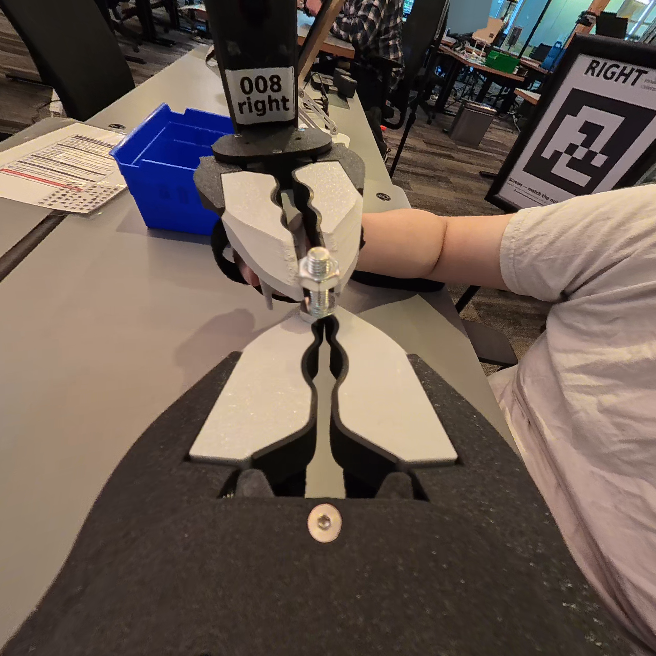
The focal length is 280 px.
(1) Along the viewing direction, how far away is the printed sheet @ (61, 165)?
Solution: ~46.1 cm
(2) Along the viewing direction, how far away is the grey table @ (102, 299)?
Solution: ~32.2 cm
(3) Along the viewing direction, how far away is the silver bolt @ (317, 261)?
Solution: ~9.3 cm
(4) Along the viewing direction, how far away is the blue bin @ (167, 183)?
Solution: ~35.3 cm
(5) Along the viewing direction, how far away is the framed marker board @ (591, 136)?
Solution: ~54.3 cm
